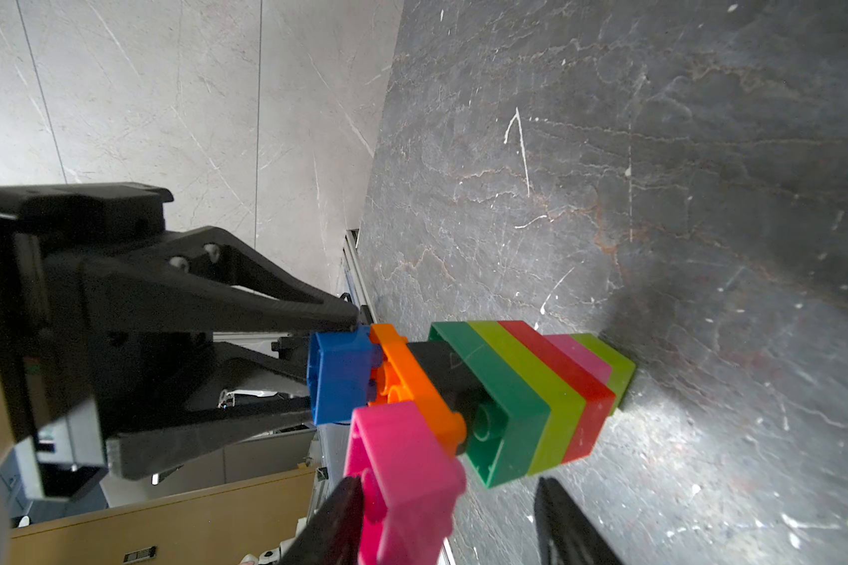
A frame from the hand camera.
Q: Horizontal and vertical move so the jaws point at the blue brick at (339, 373)? In cm, please. Round it. Leave out the unit. Count left and down as positive.
A: +5, -1
Q: Is the separation between the pink brick at (402, 466) and the tool tip below 1 cm?
A: No
Q: how far forward along the gripper's pointing direction is the blue brick at (339, 373) relative to the finger tips
In cm, please. Round it. Leave out the unit.
A: 4
